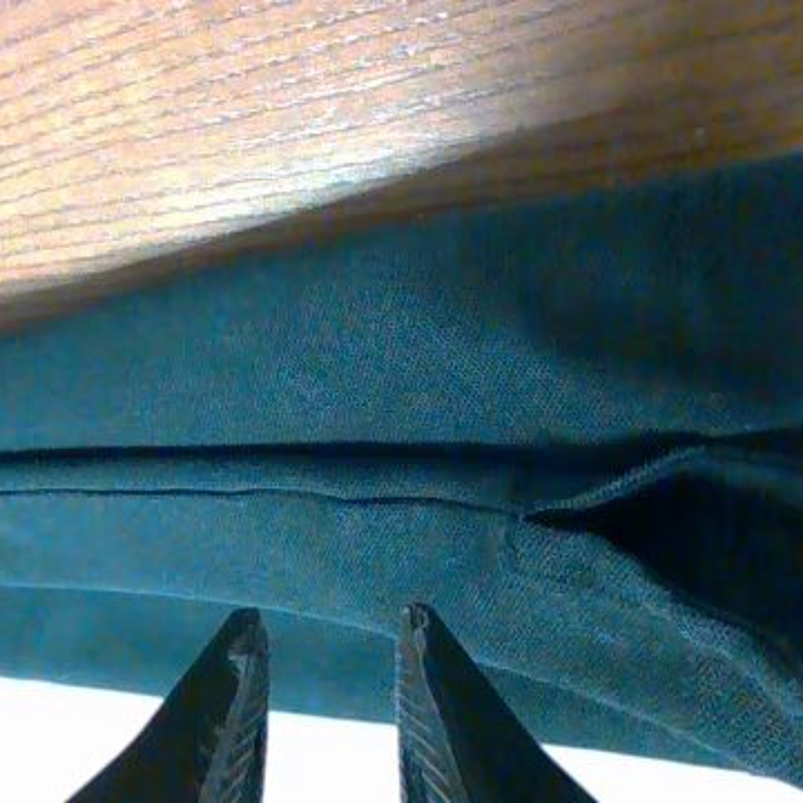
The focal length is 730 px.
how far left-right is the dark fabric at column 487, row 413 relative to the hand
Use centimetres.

3.2 right

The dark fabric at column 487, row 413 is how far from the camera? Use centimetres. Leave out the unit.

14.8

